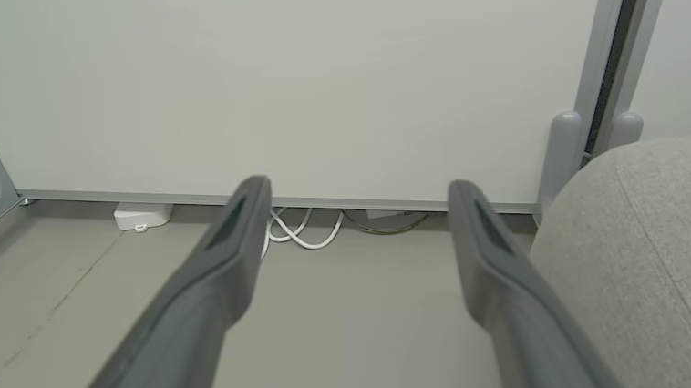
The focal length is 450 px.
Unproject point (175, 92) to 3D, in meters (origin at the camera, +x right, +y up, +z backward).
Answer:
(-0.256, 0.152, -0.668)

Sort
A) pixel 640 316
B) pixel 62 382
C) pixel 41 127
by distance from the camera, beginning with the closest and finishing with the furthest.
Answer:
pixel 640 316, pixel 62 382, pixel 41 127

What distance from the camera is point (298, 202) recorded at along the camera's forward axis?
2.498ft

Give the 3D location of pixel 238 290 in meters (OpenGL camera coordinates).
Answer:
(-0.020, -0.018, -0.086)

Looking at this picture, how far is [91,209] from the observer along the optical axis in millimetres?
903

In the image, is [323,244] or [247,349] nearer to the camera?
[247,349]

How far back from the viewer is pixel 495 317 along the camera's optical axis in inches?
2.98

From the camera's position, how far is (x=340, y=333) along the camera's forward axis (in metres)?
0.63

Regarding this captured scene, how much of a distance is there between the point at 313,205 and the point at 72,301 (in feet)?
1.31

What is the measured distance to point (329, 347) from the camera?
2.012ft

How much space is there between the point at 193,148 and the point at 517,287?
71.4 cm

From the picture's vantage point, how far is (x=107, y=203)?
91.7 centimetres

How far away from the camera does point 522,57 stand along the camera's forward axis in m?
0.57

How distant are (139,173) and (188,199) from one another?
9.1 centimetres

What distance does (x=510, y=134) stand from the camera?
2.088ft

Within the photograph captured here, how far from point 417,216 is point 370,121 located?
0.768 ft

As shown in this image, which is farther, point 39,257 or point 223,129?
point 39,257

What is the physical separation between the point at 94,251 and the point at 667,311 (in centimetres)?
83.5

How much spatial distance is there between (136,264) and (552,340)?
2.646ft

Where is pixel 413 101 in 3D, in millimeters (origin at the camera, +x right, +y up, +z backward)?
(95, 131, -626)

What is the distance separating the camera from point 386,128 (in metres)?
0.66

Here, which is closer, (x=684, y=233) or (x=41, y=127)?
(x=684, y=233)

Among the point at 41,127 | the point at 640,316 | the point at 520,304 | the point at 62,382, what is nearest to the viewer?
the point at 520,304
